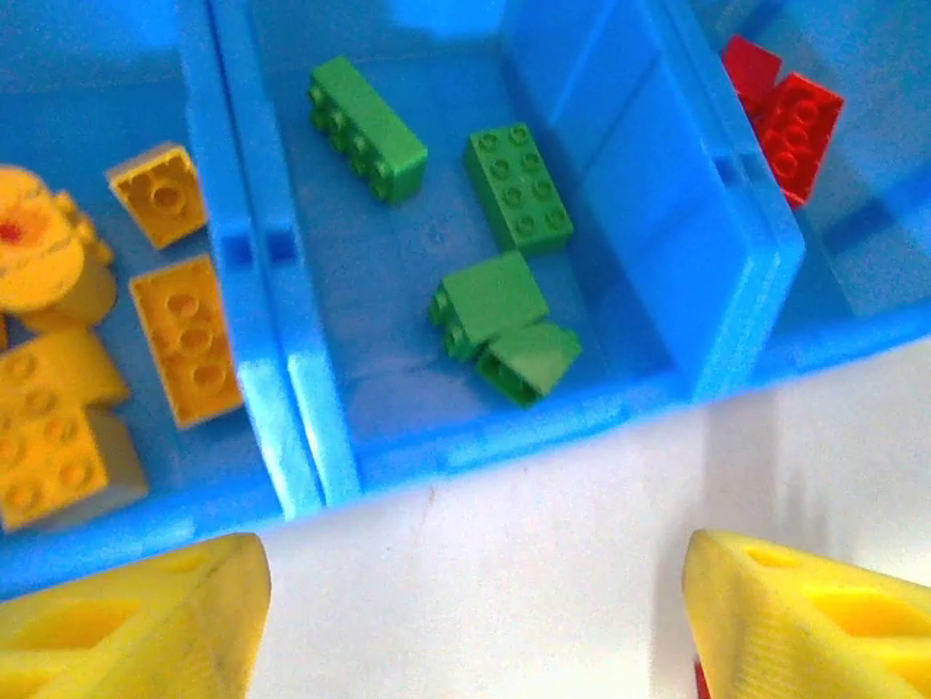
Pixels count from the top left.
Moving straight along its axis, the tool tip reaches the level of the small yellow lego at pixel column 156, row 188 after 17.2 centimetres.
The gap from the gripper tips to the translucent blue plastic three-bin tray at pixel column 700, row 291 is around 14.6 centimetres.
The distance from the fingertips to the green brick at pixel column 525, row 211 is 20.5 centimetres.
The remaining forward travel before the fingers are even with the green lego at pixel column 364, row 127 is 20.2 centimetres.
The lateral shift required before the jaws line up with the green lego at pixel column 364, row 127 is 4.9 centimetres left.
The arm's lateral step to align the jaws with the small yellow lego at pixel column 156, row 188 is 13.2 centimetres left.
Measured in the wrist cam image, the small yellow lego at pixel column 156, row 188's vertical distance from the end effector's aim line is 3.0 centimetres up.
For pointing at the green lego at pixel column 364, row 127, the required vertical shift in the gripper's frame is up.
